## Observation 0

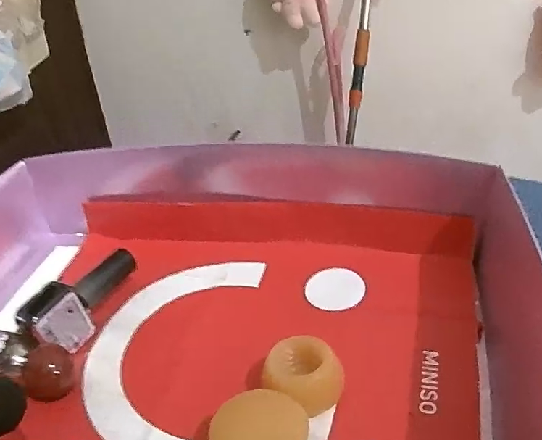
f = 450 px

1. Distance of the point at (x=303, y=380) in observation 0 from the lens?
roughly 169 mm
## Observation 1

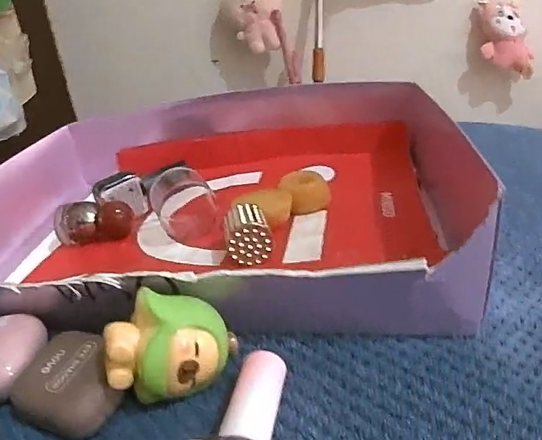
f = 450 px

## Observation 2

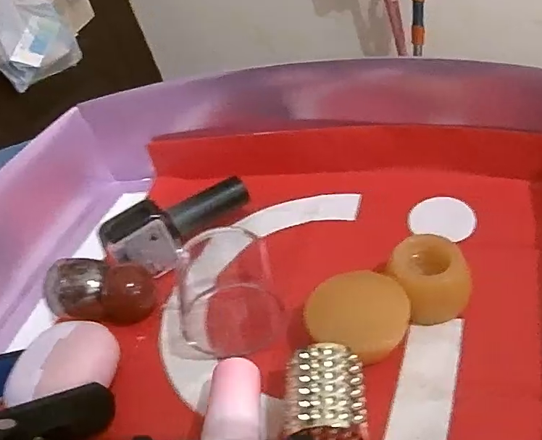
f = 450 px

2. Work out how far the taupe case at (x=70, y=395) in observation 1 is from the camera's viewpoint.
roughly 147 mm
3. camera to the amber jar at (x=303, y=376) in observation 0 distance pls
roughly 170 mm
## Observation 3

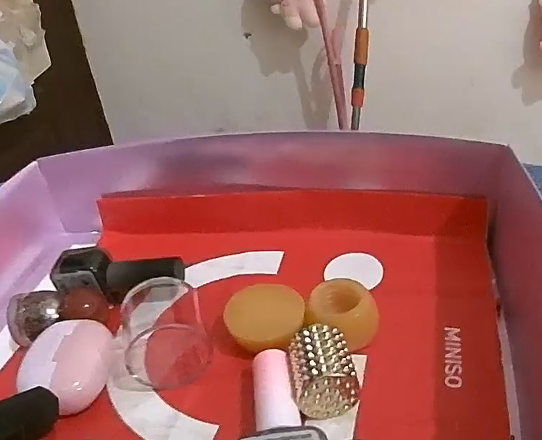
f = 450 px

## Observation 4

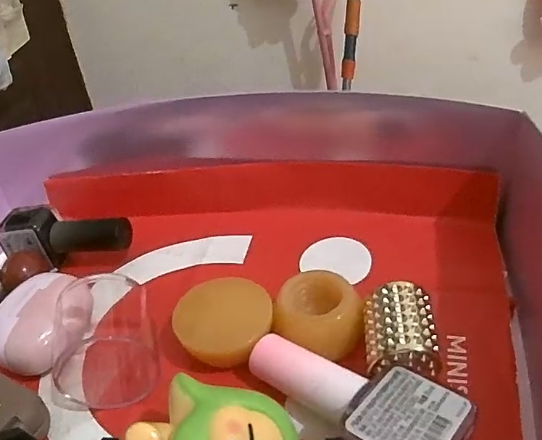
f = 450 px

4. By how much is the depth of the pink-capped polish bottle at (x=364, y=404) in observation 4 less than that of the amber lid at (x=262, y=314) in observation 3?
85 mm
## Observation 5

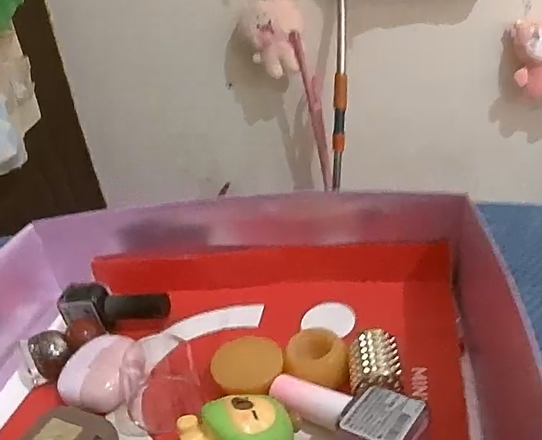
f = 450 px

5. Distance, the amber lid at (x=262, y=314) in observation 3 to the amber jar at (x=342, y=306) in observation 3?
roughly 38 mm
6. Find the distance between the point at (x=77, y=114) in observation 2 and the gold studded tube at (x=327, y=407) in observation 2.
roughly 253 mm
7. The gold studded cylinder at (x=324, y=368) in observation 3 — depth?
roughly 163 mm
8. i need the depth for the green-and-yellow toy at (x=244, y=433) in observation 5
roughly 160 mm
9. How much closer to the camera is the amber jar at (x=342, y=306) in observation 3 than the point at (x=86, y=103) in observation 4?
1191 mm
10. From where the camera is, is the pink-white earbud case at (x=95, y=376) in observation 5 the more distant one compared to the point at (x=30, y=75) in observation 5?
no
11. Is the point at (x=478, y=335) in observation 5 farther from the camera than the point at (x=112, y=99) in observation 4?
no
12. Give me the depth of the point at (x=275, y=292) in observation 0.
roughly 242 mm
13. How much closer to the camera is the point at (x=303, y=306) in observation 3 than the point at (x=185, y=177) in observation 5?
1282 mm
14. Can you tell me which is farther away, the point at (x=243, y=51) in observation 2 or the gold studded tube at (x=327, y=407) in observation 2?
the point at (x=243, y=51) in observation 2
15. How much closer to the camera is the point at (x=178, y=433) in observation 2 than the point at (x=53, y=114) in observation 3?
1053 mm
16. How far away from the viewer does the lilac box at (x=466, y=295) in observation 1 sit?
roughly 165 mm
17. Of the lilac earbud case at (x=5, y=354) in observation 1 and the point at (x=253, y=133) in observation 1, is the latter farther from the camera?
yes
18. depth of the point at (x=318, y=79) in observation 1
roughly 1233 mm
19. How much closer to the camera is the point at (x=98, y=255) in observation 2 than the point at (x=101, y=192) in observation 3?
51 mm
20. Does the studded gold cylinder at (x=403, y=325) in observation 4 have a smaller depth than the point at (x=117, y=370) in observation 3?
yes
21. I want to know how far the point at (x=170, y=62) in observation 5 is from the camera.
roughly 1303 mm
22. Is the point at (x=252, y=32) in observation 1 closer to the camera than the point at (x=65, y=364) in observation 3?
no
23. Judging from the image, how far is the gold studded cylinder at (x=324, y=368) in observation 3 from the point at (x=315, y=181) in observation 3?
roughly 128 mm
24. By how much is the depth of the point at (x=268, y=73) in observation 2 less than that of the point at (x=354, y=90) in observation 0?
869 mm
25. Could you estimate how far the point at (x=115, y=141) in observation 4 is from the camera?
roughly 235 mm
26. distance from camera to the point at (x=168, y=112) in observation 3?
roughly 1437 mm
